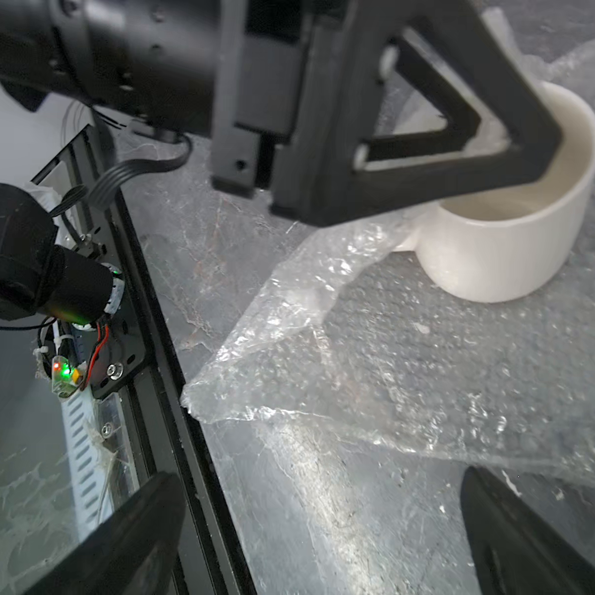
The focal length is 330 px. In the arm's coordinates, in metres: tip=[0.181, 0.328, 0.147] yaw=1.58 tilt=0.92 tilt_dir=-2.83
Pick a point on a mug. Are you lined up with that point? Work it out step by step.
Mug: pixel (515, 251)
Spot straight below the gripper: (400, 466)
Gap right in the picture ≈ 0.076 m
Gap up in the picture ≈ 0.096 m
Picture right, in the arm's axes = (cos(yaw), sin(yaw)) = (cos(1.58), sin(1.58)) = (-0.009, 1.000)
Picture up, in the arm's axes = (-sin(yaw), cos(yaw)) = (-1.000, -0.009)
Move = gap right × picture right + gap up × picture up = 0.076 × (-0.009, 1.000) + 0.096 × (-1.000, -0.009) = (-0.097, 0.075) m
Goal = tip + move = (0.181, 0.328) + (-0.097, 0.075) = (0.084, 0.403) m
Length of the move = √((-0.097)² + 0.075²) = 0.123 m
Lined up (within 0.02 m)? 0.123 ≥ 0.02, so no
